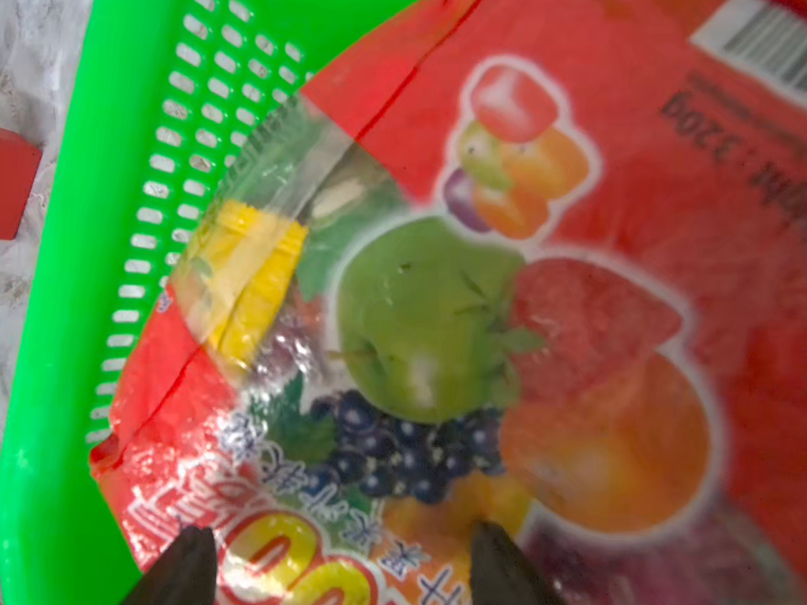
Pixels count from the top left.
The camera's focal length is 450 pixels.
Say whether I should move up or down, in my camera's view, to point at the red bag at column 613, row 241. The answer is up.
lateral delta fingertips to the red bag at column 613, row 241 2.1 in to the right to line up with the red bag at column 613, row 241.
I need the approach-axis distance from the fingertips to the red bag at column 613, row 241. Something like 0.9 in.
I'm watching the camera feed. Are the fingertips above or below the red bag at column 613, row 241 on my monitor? In the photo, the fingertips are below the red bag at column 613, row 241.
